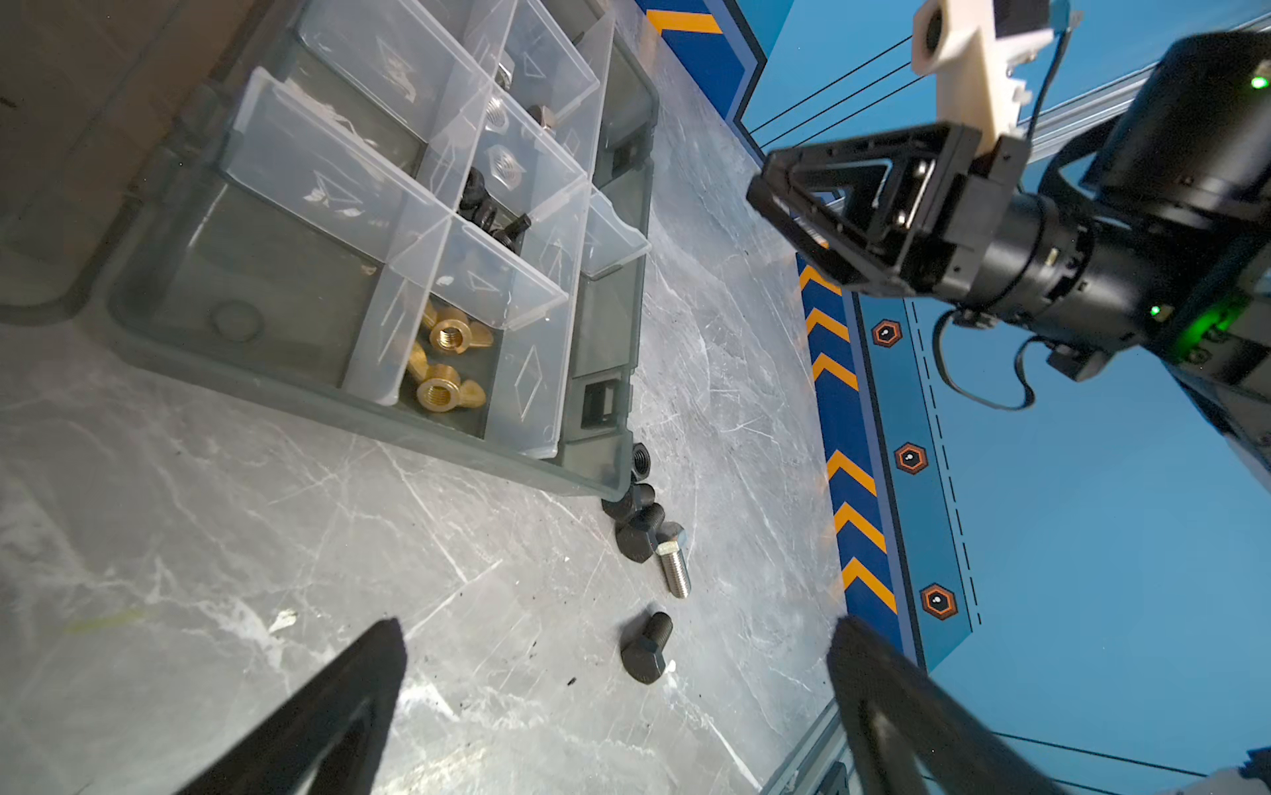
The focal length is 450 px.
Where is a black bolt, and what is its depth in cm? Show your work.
Pixel: (642, 652)
Endpoints: (631, 674), (672, 626)
Size in pixels = √((672 − 631)² + (674 − 626)²) = 63 px
Physical size ≈ 3.8 cm
Depth = focal length × physical size ÷ size in pixels = 450 × 3.8 ÷ 63 = 27.1 cm
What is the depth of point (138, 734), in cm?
12.7
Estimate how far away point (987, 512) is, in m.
0.642
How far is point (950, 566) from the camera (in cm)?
65.6
